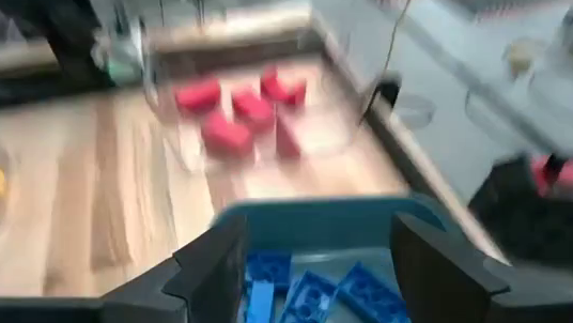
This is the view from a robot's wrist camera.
In the depth comparison of the spot at pixel (166, 156) and the spot at pixel (471, 259), the closer one is the spot at pixel (471, 259).
Of the spot at pixel (325, 143) and the spot at pixel (368, 257), nearest the camera position is the spot at pixel (368, 257).
Compared with the spot at pixel (28, 276), the spot at pixel (496, 133) is farther from the lens by 1352mm.
From the viewpoint of this photo, the spot at pixel (269, 245) is 323mm away.
The spot at pixel (28, 276) lies at a distance from the spot at pixel (471, 259) of about 390mm.
